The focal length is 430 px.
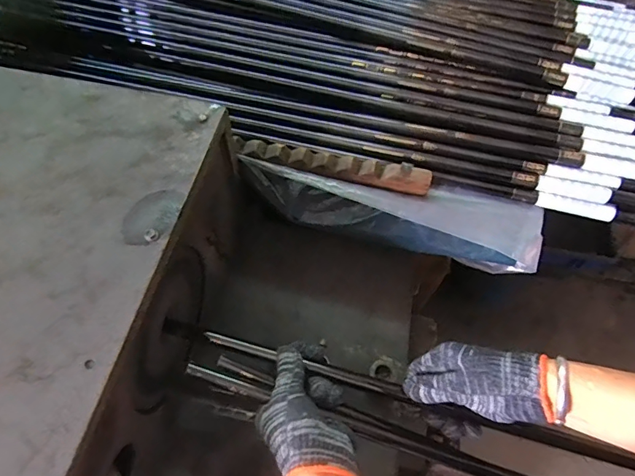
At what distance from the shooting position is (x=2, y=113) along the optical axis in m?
0.440

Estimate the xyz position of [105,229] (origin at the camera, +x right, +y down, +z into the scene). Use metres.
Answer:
(-0.186, -0.007, 0.376)

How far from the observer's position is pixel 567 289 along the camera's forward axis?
4.705ft

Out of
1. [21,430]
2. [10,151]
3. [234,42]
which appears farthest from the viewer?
[234,42]

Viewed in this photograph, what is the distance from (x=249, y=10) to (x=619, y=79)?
51.4 cm

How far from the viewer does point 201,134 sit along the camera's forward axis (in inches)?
17.39

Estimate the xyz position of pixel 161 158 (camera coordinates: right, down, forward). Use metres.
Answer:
(-0.153, -0.078, 0.421)

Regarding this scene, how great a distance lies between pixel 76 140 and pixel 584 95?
61.5 centimetres

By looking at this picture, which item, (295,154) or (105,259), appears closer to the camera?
(105,259)

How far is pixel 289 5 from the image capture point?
624 mm

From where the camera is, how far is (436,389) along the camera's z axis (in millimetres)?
399

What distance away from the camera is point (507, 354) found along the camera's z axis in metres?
0.386

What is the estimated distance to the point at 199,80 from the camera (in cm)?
58.4

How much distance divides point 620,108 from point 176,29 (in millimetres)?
616

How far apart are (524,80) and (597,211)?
0.647ft

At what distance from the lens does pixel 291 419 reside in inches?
14.44

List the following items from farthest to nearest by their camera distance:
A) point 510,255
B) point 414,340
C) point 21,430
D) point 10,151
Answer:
point 414,340, point 510,255, point 10,151, point 21,430

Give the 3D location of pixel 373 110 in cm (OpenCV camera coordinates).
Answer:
(7.3, -16.9, 56.6)

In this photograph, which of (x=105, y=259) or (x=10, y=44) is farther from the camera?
(x=10, y=44)

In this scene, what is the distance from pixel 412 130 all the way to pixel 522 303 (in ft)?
3.566

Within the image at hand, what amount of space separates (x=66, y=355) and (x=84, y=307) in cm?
3.8

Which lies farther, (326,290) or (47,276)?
(326,290)

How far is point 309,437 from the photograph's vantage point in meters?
0.357
